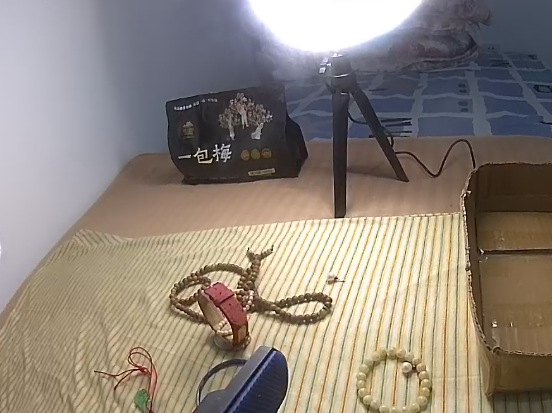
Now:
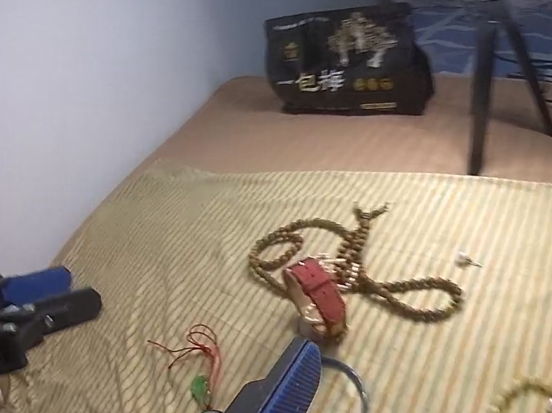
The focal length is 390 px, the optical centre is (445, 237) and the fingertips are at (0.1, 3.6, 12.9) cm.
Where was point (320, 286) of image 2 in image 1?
[227, 299]
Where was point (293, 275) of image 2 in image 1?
[206, 294]
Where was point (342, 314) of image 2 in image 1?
[245, 323]
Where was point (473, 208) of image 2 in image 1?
[337, 241]
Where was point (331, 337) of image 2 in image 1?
[238, 344]
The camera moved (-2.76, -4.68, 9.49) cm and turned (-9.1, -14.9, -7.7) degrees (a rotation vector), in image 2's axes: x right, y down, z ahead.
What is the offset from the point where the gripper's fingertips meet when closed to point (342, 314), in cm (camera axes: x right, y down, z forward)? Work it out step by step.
Same point in image 1: (245, 323)
Lens distortion: noticeable, but triangulation still works here
With the camera's turn undone = (245, 323) rotated by (9.1, 14.9, 7.7) degrees = (358, 237)
Shift in y = 237 - 314 = -77 px
Pixels from centre = 237 - 237 = 0 px
Depth = (focal length × move down - pixels from centre × move ahead) / shift = (390 × (-4.68) - 0 × 9.49) / (-77) = (-1825.2 - 0) / (-77) = -1825.2 / (-77) = 23.7 cm
Right of the camera ≈ -6.5 cm
Down from the camera ≈ 4.9 cm
Offset = (right, down, depth) - fingertips = (-6.5, 4.9, 23.7) - (0.1, 3.6, 12.9) = (-6.6, 1.3, 10.8) cm
Between the fingers? no
